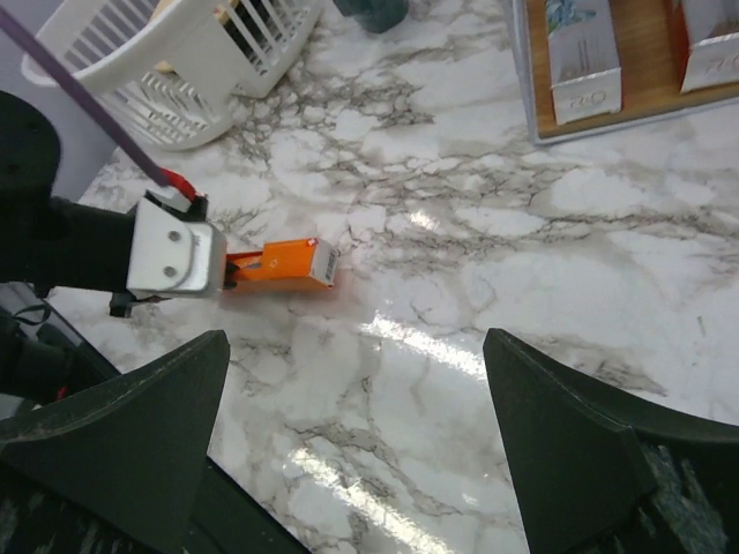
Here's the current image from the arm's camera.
[request] camera to the spot at [6, 297] longer than camera to the spot at [703, 199]?
[reply] Yep
[request] So which is further, the spot at [233, 313] or the spot at [604, 420]?
[reply] The spot at [233, 313]
[request] What's the depth of the spot at [262, 74] in this frame? Give it in millimetres.
[reply] 570 millimetres
[request] Work out whether the spot at [612, 311] or the spot at [45, 375] is the more distant one.
[reply] The spot at [45, 375]
